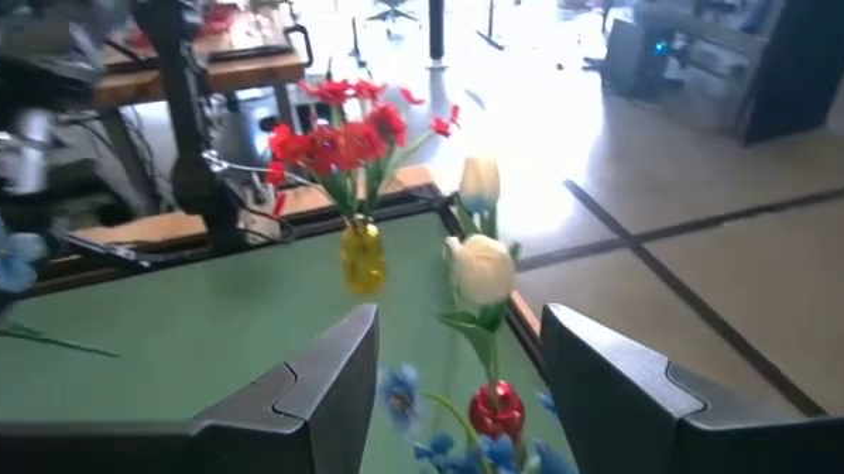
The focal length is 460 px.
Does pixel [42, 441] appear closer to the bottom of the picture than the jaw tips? Yes.
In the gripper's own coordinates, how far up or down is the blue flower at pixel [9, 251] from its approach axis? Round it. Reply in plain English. The gripper's vertical error to the blue flower at pixel [9, 251], expressed in its own frame, is 0.06 m down.
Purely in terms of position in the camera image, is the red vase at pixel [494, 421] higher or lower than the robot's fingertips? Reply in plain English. In the camera image, the red vase at pixel [494, 421] appears lower than the robot's fingertips.
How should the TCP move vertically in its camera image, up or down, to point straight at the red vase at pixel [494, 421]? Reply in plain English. For the fingers to point right at the red vase at pixel [494, 421], the wrist-cam view says move down.
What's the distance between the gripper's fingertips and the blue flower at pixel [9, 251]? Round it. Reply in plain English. The blue flower at pixel [9, 251] sits 0.36 m from the gripper's fingertips.
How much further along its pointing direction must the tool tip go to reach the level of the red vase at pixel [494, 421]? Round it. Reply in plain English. For the fingertips to be even with the red vase at pixel [494, 421], the arm must advance 0.22 m.
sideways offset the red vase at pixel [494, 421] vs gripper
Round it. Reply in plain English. Measured left/right from the fingertips, the red vase at pixel [494, 421] sits 0.05 m right.
